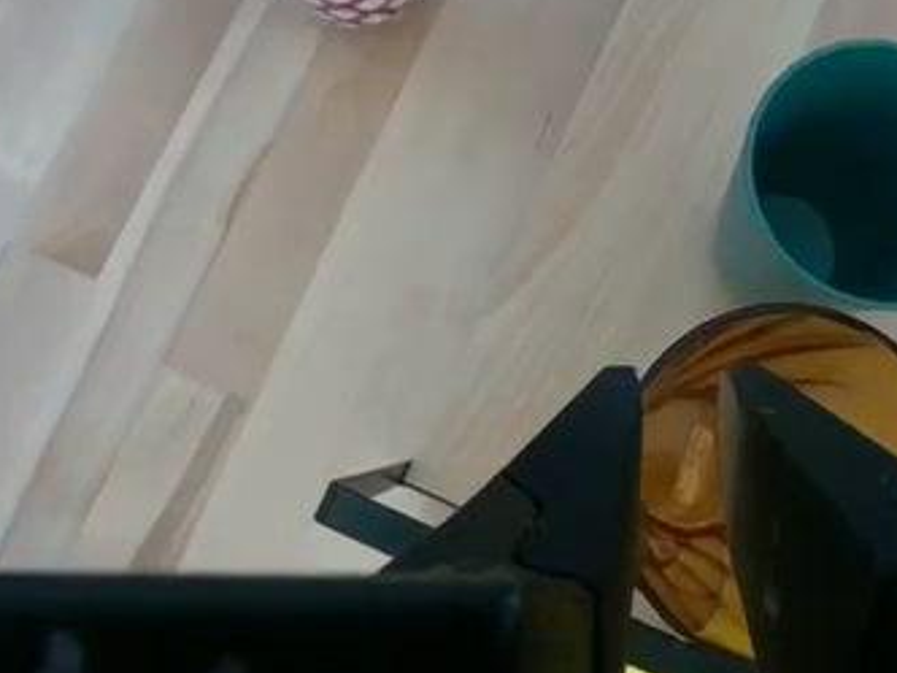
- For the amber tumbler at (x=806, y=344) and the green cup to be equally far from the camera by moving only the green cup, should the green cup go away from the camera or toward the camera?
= toward the camera
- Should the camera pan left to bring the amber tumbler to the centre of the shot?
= no
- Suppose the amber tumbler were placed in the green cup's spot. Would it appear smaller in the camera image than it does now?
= yes
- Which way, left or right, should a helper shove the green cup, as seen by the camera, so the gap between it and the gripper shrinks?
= left
